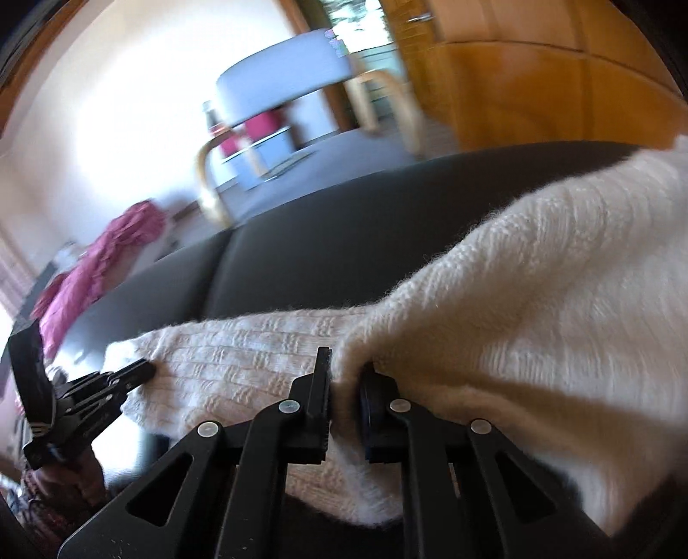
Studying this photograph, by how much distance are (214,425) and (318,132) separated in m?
2.47

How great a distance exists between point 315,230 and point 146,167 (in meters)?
2.74

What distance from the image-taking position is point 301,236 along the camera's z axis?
30.5 cm

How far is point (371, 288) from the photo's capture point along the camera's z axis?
21.7 cm

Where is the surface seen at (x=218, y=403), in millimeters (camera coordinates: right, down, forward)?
(-84, 79, 159)

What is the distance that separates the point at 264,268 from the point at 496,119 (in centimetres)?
103.8

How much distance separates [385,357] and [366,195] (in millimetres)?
253

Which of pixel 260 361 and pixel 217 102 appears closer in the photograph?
pixel 260 361

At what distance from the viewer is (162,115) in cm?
162.3

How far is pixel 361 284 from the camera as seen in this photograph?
0.731 feet

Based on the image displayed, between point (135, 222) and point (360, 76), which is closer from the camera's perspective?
point (360, 76)

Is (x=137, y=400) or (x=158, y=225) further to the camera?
(x=158, y=225)

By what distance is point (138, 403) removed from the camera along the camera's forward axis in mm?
199

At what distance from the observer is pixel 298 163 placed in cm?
73.1

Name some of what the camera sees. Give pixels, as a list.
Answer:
- sweater (516,301)
- pink garment (99,267)

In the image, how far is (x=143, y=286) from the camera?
1.411 ft

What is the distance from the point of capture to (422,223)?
245mm

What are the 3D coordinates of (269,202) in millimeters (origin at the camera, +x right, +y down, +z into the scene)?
(-170, -210, 606)
